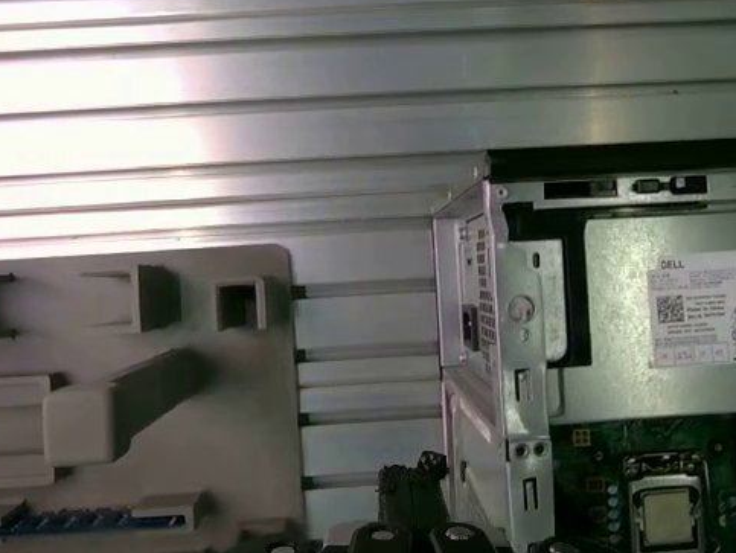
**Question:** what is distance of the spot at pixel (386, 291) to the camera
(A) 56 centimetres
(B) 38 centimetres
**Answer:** (B)

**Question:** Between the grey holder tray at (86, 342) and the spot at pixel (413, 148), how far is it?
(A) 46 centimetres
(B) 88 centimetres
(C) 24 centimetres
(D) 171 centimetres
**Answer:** (C)

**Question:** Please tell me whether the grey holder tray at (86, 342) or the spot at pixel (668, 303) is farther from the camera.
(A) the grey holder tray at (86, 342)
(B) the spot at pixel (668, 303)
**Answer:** (A)

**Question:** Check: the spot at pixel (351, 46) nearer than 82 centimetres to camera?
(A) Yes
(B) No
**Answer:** (A)

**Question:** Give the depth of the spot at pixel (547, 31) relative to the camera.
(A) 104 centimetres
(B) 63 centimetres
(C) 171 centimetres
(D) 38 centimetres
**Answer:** (D)

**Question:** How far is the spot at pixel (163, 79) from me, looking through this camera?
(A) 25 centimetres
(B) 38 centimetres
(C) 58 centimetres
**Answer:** (B)

